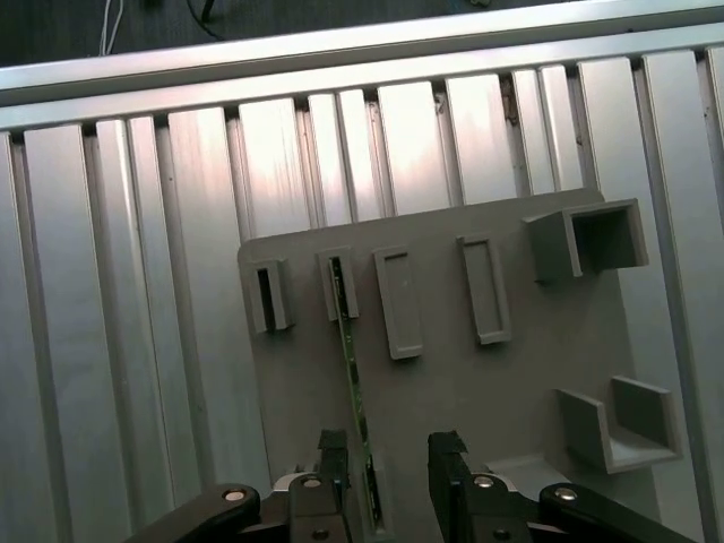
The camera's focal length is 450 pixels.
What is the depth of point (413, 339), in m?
0.234
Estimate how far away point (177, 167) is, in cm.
25.0
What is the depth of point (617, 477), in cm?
24.5
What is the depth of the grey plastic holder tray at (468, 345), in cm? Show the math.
Real size ~ 20.4 cm
Edges: (263, 406), (629, 351)
Apparent size = sqrt((629 - 263)**2 + (406 - 351)**2) = 370 px
Depth = focal length * real size / apparent size = 450 * 20.4 / 370 = 24.8 cm
